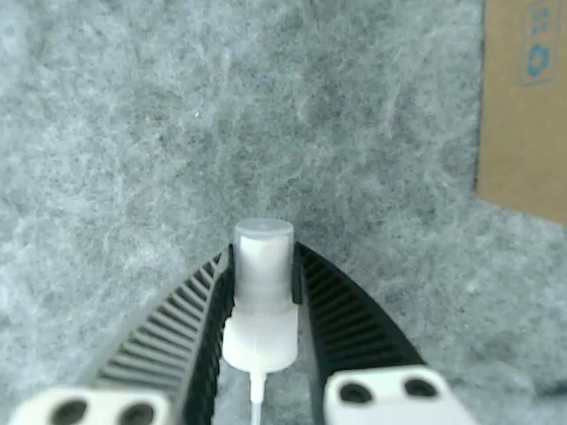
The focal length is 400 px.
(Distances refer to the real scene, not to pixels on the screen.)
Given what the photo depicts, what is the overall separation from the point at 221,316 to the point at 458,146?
0.084 metres

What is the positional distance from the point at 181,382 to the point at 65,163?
0.076 meters

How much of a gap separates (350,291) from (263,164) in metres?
0.045

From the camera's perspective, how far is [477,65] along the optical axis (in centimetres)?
11.4

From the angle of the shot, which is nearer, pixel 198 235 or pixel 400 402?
pixel 400 402

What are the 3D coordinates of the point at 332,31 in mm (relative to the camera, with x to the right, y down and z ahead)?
(14, -51, 112)

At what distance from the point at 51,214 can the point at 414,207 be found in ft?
0.358

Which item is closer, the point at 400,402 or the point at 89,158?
the point at 400,402

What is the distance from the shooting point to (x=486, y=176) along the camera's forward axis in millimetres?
116

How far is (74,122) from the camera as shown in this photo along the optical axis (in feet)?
0.376

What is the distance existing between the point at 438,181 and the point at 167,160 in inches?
3.19

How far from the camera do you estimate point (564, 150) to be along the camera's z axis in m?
0.085

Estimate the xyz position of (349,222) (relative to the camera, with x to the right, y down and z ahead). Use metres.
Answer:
(0.021, 0.002, 0.123)

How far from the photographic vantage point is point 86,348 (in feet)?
0.420

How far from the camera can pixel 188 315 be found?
9.3 cm

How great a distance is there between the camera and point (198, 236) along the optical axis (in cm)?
12.2

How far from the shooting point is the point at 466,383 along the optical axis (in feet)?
0.442

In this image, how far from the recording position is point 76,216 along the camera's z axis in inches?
4.71

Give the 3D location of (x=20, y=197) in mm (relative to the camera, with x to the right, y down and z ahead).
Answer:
(-77, -5, 118)

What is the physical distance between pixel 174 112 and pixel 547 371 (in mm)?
148
